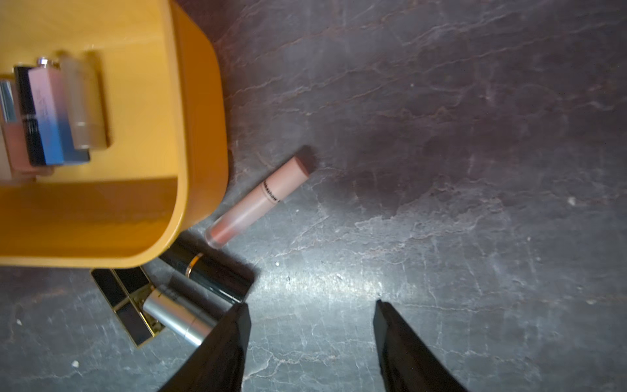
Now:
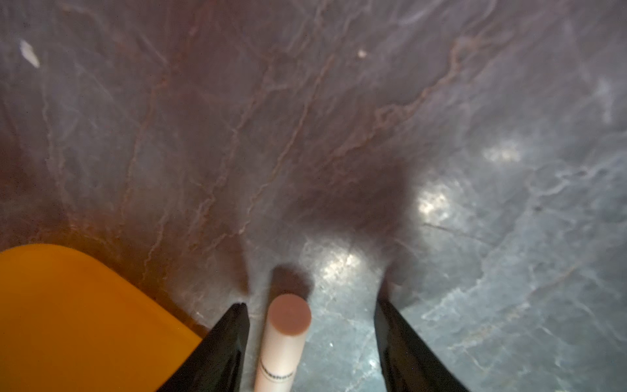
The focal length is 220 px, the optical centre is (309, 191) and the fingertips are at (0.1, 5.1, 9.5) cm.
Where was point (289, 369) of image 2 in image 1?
[280, 192]
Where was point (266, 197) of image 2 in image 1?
[334, 107]
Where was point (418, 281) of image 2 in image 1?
[367, 200]
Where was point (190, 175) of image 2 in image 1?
[310, 71]
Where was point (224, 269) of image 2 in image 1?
[279, 127]
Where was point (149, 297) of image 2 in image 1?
[224, 110]
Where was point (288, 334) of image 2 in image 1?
[301, 168]
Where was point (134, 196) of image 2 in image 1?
[272, 57]
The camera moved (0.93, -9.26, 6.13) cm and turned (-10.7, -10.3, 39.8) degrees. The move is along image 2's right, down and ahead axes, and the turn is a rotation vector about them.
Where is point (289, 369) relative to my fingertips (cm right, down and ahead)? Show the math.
In image 1: (280, 192)
Lens distortion: small
Corrected for the turn = (280, 192) rotated by (10.7, 10.3, -39.8) degrees = (310, 159)
Parallax in y = 159 - 369 = -210 px
Pixels from centre = 159 - 191 = -32 px
Depth = (focal length * move down - pixels from centre * move ahead) / parallax = (220 * (-9.26) - (-32) * 6.13) / (-210) = (-2037.2 - (-196.16)) / (-210) = -1841.04 / (-210) = 8.8 cm
Right of the camera ≈ -0.8 cm
Down from the camera ≈ 6.6 cm
Offset = (right, down, depth) - fingertips = (-0.8, 6.6, 8.8) - (0.1, 5.1, 9.5) = (-0.9, 1.5, -0.7) cm
Between the fingers? maybe
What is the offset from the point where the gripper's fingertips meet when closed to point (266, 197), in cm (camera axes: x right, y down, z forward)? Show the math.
In image 1: (334, 107)
Lens distortion: small
Corrected for the turn = (334, 107) rotated by (10.7, 10.3, -39.8) degrees = (294, 47)
Parallax in y = 47 - 197 = -150 px
Pixels from centre = 47 - 191 = -144 px
Depth = (focal length * move down - pixels from centre * move ahead) / parallax = (220 * (-9.26) - (-144) * 6.13) / (-150) = (-2037.2 - (-882.72)) / (-150) = -1154.48 / (-150) = 7.7 cm
Right of the camera = (x - centre x) * depth / focal length = (266 - 309) * 7.7 / 220 = -1.5 cm
Down from the camera = (y - centre y) * depth / focal length = (197 - 191) * 7.7 / 220 = 0.2 cm
Offset = (right, down, depth) - fingertips = (-1.5, 0.2, 7.7) - (0.1, 5.1, 9.5) = (-1.6, -4.9, -1.8) cm
Between the fingers? no
